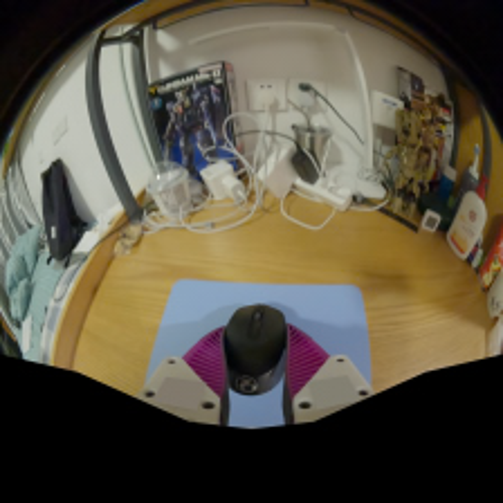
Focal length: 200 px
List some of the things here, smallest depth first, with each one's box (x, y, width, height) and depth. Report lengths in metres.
1. blue mouse pad: [146, 281, 225, 148]; 0.217 m
2. robot model kit box: [148, 61, 95, 119]; 0.321 m
3. white power strip: [294, 177, 59, 34]; 0.327 m
4. metal cup: [292, 124, 40, 42]; 0.334 m
5. clear plastic container: [146, 162, 47, 58]; 0.338 m
6. white power adapter: [258, 146, 41, 54]; 0.346 m
7. white power adapter: [200, 159, 47, 45]; 0.386 m

